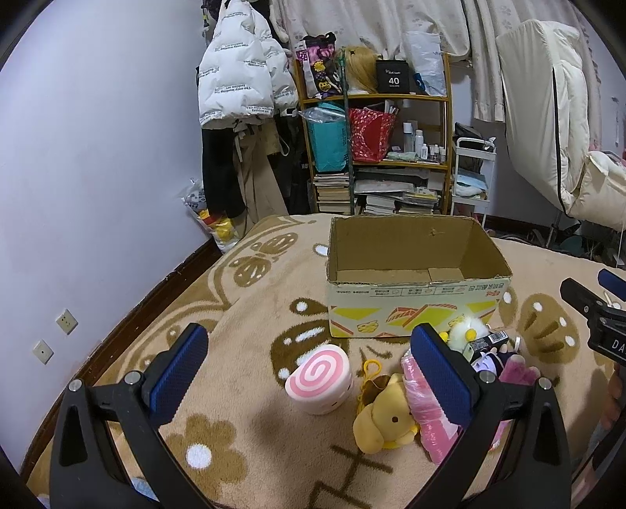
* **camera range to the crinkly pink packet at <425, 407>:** 18.1 centimeters
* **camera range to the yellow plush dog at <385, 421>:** 18.9 centimeters
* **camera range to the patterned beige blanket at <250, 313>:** 38.0 centimeters
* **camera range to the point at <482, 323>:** 25.6 centimeters
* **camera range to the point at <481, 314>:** 26.4 centimeters
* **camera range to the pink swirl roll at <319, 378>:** 23.6 centimeters
